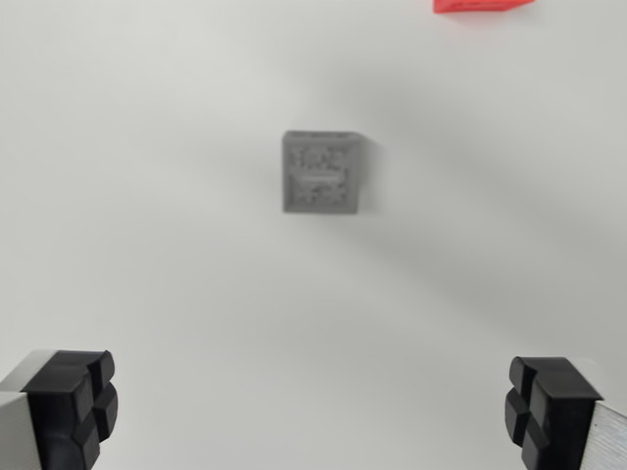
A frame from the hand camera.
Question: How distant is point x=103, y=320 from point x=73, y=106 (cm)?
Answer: My estimate is 18.2 cm.

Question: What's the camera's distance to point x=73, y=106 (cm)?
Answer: It's 38.6 cm away.

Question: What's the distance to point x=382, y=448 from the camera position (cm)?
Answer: Looks like 46.9 cm.

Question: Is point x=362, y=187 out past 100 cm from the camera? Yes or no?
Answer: No.

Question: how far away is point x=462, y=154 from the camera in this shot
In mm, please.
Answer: I'd estimate 393 mm.

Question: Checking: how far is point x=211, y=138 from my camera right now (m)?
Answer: The camera is 0.392 m from point x=211, y=138.

